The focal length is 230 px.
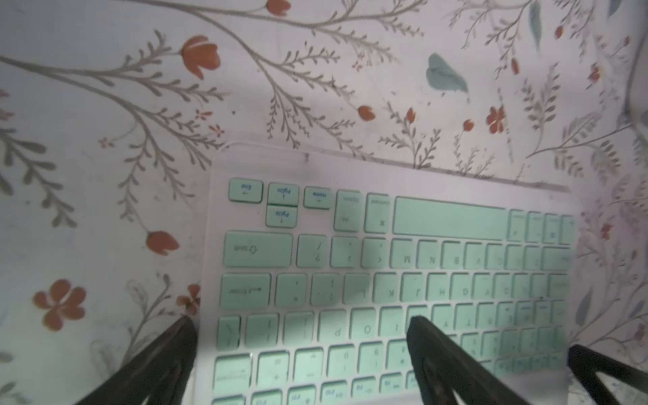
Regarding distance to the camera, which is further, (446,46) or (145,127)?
(446,46)

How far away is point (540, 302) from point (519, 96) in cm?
12.2

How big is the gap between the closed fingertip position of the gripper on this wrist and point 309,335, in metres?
0.01

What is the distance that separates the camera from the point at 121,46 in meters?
0.08

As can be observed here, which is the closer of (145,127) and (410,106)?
(145,127)

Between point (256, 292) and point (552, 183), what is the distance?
0.19m

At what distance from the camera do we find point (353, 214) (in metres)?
0.11

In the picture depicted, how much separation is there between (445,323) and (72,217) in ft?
0.57

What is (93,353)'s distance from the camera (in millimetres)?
83

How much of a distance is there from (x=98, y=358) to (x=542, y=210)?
241 mm

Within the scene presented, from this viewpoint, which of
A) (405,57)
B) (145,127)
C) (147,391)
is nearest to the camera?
(147,391)

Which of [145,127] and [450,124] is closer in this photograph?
[145,127]

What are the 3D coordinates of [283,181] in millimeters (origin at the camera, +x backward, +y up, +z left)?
(-100, 8, 12)

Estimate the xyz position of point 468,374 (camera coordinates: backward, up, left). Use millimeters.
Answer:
(-63, -45, -44)

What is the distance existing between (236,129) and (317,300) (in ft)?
0.26

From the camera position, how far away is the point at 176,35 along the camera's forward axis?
89 millimetres

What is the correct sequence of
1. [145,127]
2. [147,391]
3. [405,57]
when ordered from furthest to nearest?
[405,57] → [145,127] → [147,391]

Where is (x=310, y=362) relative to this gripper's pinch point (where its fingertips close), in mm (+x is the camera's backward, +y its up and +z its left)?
(-10, -20, 0)

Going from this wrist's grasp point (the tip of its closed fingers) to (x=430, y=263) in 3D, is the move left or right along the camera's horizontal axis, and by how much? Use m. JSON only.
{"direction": "right", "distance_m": 0.064}

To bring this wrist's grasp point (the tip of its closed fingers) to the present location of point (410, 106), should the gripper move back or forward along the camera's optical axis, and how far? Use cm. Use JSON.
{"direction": "forward", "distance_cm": 2.2}

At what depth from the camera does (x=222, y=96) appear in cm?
9.4

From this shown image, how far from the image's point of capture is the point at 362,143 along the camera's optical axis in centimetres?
11.1

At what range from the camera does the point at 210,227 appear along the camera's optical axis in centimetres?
9.2

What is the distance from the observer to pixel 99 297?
8.3 cm

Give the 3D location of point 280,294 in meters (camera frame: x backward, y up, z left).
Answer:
(-0.100, -0.039, 0.013)

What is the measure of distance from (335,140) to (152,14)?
3.33 inches

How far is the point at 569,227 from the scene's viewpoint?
0.15 metres
